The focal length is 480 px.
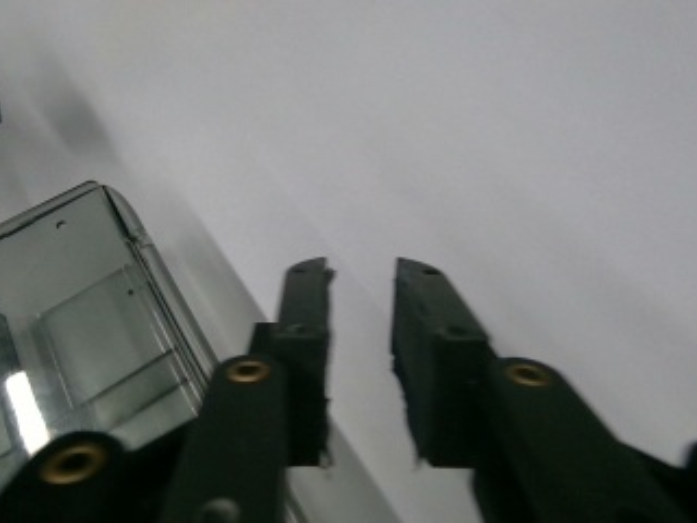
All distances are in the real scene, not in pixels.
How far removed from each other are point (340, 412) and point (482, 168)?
122 millimetres

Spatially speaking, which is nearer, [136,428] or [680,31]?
[136,428]

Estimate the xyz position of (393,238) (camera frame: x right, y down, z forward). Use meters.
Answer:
(0.018, -0.009, 0.197)

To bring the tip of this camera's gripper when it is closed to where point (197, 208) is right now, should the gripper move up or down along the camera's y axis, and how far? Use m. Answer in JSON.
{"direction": "up", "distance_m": 0.031}

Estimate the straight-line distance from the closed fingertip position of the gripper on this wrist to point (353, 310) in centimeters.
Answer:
7.0

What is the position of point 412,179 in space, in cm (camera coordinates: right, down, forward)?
(2.8, -3.6, 21.2)

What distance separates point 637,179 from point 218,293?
0.180 meters

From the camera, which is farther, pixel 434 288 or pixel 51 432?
pixel 51 432

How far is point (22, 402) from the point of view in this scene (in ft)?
0.552

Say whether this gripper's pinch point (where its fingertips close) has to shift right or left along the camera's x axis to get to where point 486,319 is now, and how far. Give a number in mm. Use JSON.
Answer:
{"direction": "right", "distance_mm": 50}

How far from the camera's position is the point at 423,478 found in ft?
0.500

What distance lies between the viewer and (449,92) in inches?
9.32

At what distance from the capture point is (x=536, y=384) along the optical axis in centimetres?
6.9

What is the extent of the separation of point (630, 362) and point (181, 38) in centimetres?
27.7

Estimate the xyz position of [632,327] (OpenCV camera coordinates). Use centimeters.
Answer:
(10.0, 2.4, 17.5)

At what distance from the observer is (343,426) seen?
0.528 feet

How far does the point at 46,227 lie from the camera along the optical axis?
15.6 cm

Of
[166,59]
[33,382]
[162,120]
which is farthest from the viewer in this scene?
[166,59]

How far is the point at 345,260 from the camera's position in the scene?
0.193 meters

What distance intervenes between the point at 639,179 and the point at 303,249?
0.143m

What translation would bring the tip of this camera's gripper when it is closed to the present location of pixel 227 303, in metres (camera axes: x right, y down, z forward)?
(-0.048, 0.010, 0.072)

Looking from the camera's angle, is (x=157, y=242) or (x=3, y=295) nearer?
(x=3, y=295)

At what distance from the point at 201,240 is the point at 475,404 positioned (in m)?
0.155

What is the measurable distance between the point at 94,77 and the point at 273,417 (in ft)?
0.896

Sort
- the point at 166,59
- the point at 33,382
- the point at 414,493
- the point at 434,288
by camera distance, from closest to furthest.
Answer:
1. the point at 434,288
2. the point at 414,493
3. the point at 33,382
4. the point at 166,59

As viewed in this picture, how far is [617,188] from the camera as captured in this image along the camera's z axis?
0.205 metres

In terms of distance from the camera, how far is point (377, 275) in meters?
0.189
